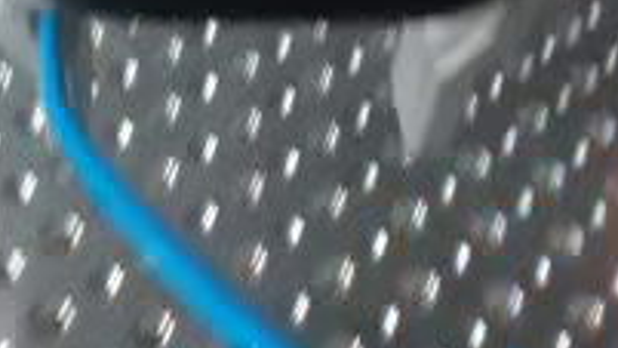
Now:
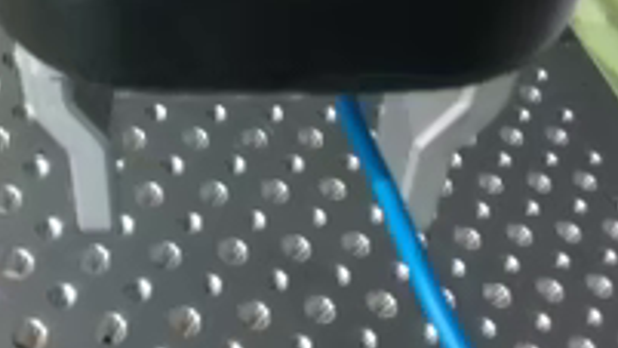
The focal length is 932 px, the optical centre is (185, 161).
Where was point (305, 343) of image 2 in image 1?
[392, 326]
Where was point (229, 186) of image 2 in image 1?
[343, 147]
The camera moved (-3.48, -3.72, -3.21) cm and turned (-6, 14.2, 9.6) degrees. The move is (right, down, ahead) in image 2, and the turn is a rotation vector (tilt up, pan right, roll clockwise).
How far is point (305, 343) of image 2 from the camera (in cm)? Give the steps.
Same point in image 1: (392, 326)
Lens distortion: small
Corrected for the turn = (392, 326) rotated by (6, -14.2, -9.6) degrees = (173, 207)
Disparity in y = 207 - 343 = -136 px
Pixels from centre = 207 - 161 = 46 px
Depth = (focal length * move down - pixels from centre * move ahead) / disparity = (932 * (-3.72) - 46 * (-3.21)) / (-136) = (-3467.04 - (-147.66)) / (-136) = -3319.38 / (-136) = 24.4 cm
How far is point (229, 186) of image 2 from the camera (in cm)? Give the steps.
Same point in image 1: (343, 147)
Lens distortion: small
Corrected for the turn = (343, 147) rotated by (6, -14.2, -9.6) degrees = (99, 43)
Disparity in y = 43 - 186 = -143 px
Pixels from centre = 43 - 161 = -118 px
Depth = (focal length * move down - pixels from centre * move ahead) / disparity = (932 * (-3.72) - (-118) * (-3.21)) / (-143) = (-3467.04 - 378.78) / (-143) = -3845.82 / (-143) = 26.9 cm
